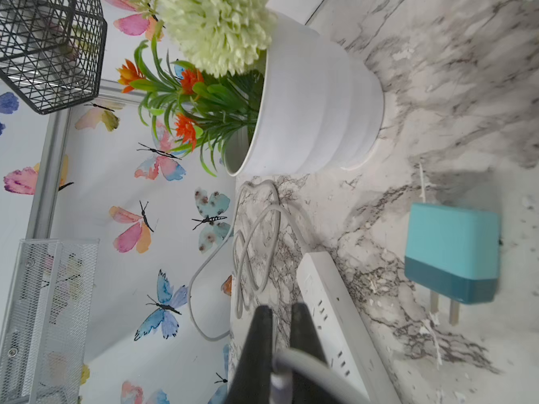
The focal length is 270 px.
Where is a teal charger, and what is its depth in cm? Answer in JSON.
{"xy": [452, 252], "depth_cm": 14.2}
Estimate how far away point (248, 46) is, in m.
0.15
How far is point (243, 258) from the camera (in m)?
0.53
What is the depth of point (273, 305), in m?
0.40
